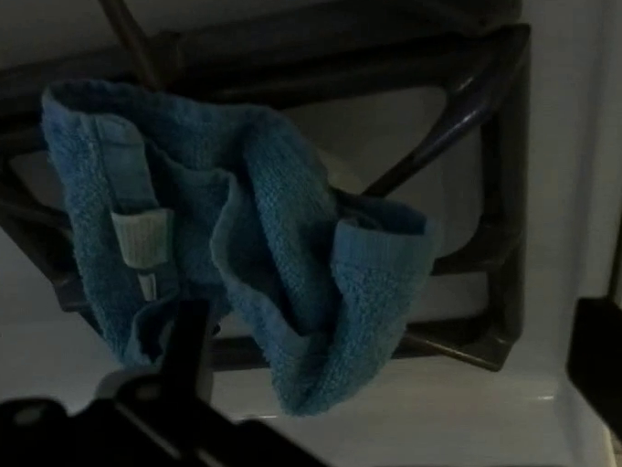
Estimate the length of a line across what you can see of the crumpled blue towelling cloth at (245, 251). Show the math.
Physical size ≈ 13.9 cm
Opposite edges: (64, 197), (413, 301)
Apparent size = √((413 - 64)² + (301 - 197)²) = 364 px
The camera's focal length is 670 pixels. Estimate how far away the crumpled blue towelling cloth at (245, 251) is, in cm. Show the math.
Depth = focal length × physical size / apparent size = 670 × 13.9 / 364 = 25.6 cm
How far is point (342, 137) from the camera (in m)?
0.306
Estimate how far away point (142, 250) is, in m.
0.261
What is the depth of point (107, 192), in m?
0.252
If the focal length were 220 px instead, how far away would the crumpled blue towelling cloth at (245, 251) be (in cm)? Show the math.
Depth = focal length × physical size / apparent size = 220 × 13.9 / 364 = 8.4 cm
